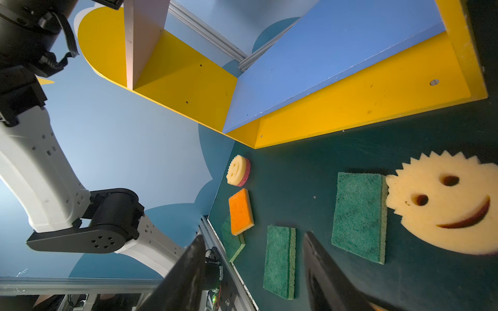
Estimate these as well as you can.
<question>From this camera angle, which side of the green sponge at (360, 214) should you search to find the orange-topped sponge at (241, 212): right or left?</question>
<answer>left</answer>
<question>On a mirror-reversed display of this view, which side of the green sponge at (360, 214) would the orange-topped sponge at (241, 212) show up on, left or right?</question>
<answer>right</answer>
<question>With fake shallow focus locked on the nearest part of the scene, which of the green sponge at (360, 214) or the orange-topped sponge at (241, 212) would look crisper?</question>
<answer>the green sponge</answer>
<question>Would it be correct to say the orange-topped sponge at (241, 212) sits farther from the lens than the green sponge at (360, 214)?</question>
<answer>yes</answer>
